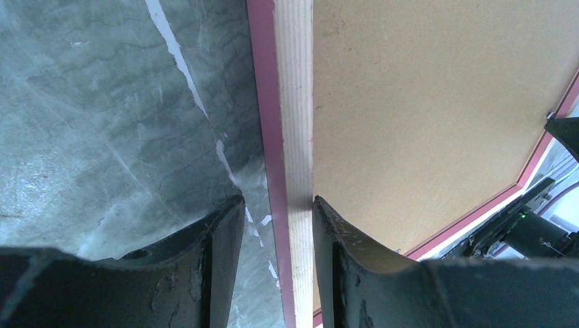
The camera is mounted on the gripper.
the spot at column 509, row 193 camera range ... 0.368 metres
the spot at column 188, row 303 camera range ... 0.067 metres
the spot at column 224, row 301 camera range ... 0.103 metres
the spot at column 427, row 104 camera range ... 0.186 metres
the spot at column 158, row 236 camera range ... 0.137 metres
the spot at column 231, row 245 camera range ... 0.113 metres
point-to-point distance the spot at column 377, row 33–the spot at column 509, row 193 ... 0.345 metres
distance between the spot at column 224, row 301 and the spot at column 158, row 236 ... 0.054 metres
